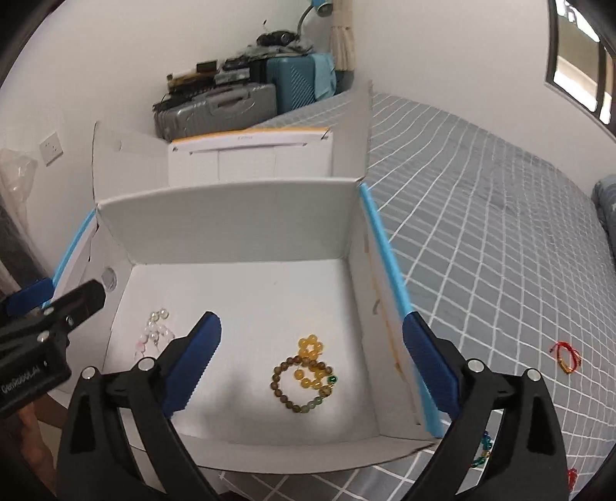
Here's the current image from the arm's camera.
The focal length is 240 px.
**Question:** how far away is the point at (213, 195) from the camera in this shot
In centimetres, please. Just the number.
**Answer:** 22.7

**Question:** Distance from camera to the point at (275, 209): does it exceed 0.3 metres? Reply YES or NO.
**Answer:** NO.

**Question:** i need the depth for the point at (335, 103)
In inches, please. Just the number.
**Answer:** 34.3

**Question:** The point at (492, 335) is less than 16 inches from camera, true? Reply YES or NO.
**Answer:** YES.

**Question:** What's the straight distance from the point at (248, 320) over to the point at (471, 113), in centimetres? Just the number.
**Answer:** 119.8

